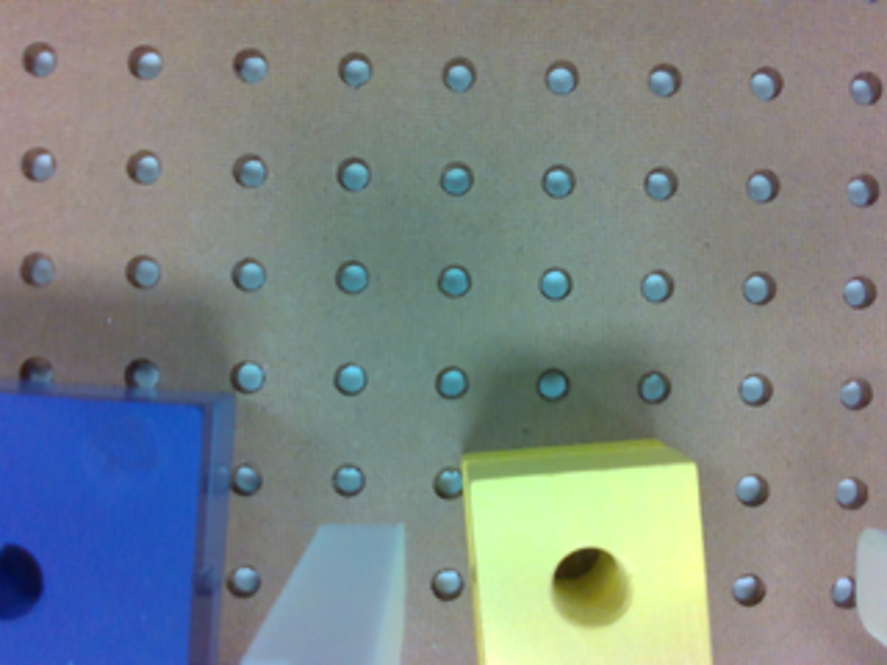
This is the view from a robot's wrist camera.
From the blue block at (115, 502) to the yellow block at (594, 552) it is 4.4 inches.
